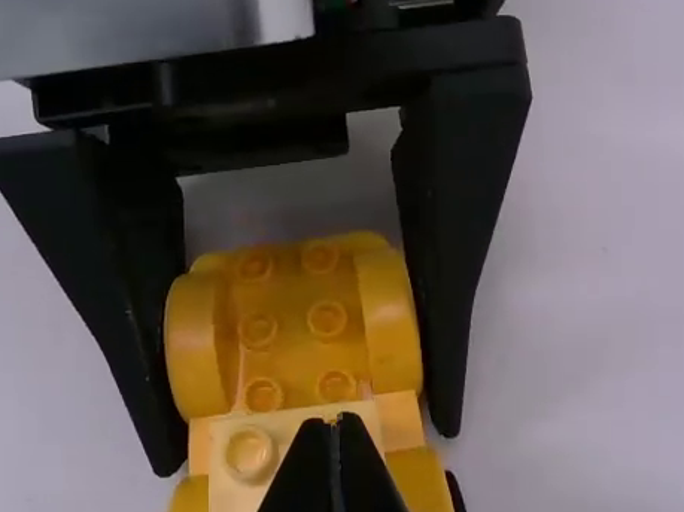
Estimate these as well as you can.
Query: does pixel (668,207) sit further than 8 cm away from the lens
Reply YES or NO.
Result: YES
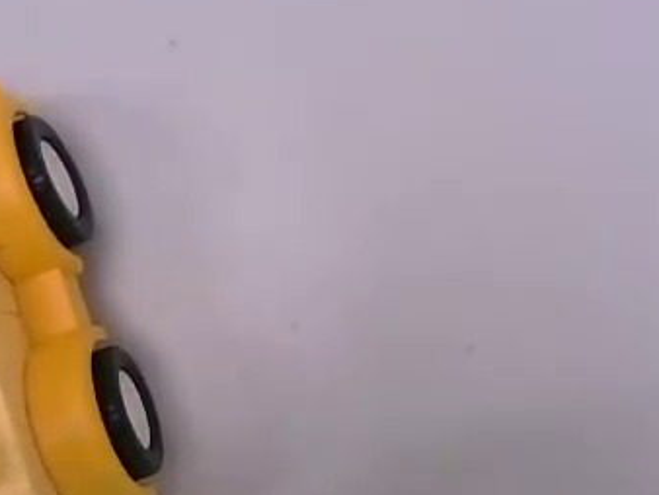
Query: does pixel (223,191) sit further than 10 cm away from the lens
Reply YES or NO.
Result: YES
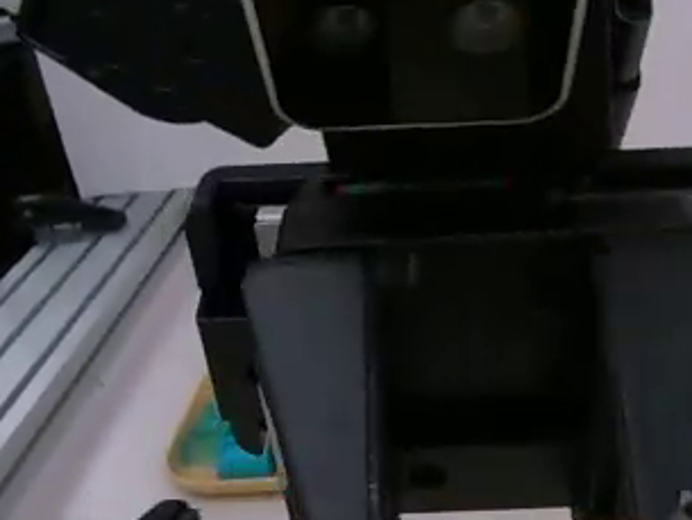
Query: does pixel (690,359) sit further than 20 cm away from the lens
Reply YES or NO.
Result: NO
